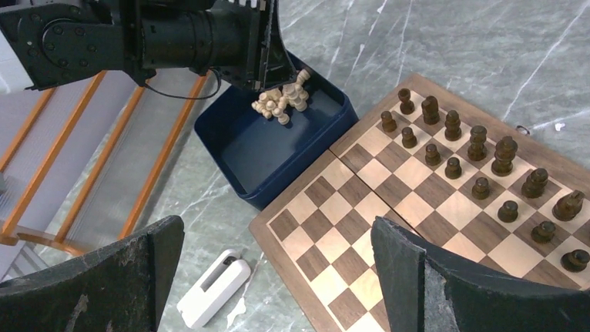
In which lateral direction, left or right, does the board near (370, 180) sit relative to the gripper?

Right

In which lateral direction, left or right, does the blue tray near (263, 152) sit relative to the gripper?

Left

What's the approach-axis offset to the board near (370, 180) from the fingertips? Answer in cm. Don't use digits.

Seventeen centimetres

How far is the blue tray near (263, 152) in front of your fingers, counting only the gripper's forward direction? Answer in cm. Don't use digits.

Twenty-eight centimetres

